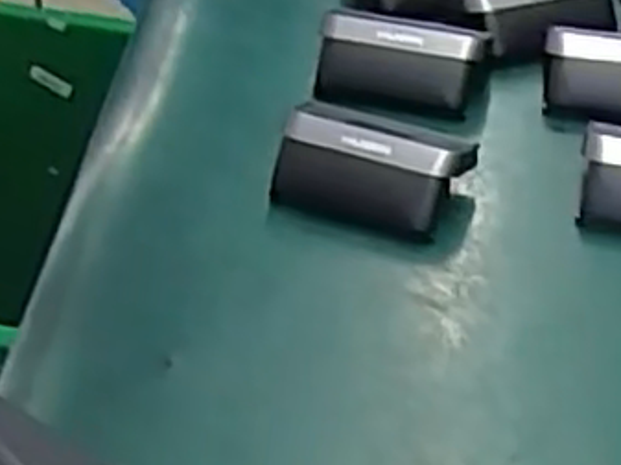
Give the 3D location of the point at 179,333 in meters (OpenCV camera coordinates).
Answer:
(-0.045, 0.035, 0.428)

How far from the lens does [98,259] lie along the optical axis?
0.455 m

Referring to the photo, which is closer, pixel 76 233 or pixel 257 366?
pixel 257 366

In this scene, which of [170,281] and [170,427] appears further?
[170,281]

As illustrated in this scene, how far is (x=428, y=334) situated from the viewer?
42.2 centimetres

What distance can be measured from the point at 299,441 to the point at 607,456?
0.098 m

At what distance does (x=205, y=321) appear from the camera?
1.414ft

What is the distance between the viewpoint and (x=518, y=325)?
0.424 metres

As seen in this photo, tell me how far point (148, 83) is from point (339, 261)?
0.459 feet

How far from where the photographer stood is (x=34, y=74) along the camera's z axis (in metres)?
0.898

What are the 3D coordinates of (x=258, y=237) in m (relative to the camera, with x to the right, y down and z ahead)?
(-0.019, 0.002, 0.465)

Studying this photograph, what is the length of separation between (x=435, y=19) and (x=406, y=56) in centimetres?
4.2

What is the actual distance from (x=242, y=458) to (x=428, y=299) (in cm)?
9.3

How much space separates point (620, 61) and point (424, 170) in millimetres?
117

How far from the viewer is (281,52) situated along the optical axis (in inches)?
21.99

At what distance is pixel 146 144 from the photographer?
0.506 metres

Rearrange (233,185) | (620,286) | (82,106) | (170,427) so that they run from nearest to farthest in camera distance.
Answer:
1. (170,427)
2. (620,286)
3. (233,185)
4. (82,106)

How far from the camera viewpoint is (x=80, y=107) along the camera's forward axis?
909 mm

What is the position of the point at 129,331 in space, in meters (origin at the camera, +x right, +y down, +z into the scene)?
(-0.062, 0.034, 0.429)

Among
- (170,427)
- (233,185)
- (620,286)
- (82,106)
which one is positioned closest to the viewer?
(170,427)

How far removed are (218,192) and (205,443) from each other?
4.84 inches

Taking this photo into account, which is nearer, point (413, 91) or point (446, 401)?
point (446, 401)

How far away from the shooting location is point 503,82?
53.4 centimetres
